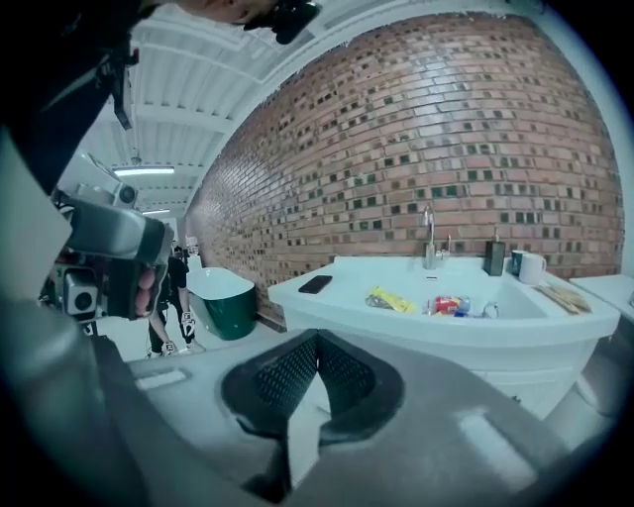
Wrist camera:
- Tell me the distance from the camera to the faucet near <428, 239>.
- Somewhere near 20.8 in.
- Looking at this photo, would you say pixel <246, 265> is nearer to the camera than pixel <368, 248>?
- Nope
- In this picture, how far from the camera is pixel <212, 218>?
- Close to 77.5 in.
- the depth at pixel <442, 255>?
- Roughly 18.7 in from the viewpoint.
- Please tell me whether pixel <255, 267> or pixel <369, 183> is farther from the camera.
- Pixel <255, 267>, it's more distant.
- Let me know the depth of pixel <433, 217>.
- About 18.7 in.
